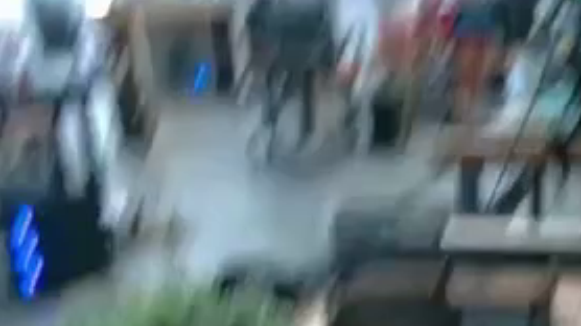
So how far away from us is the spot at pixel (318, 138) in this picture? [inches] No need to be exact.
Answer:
194 in.
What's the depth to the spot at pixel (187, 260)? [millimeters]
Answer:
3681 mm.
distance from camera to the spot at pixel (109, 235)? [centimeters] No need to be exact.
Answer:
378 cm.
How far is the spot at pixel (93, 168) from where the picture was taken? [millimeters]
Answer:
4047 mm.
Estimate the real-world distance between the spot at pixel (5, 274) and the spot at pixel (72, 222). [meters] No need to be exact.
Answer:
0.38 m.
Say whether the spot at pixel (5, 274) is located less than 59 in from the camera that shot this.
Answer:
Nope.
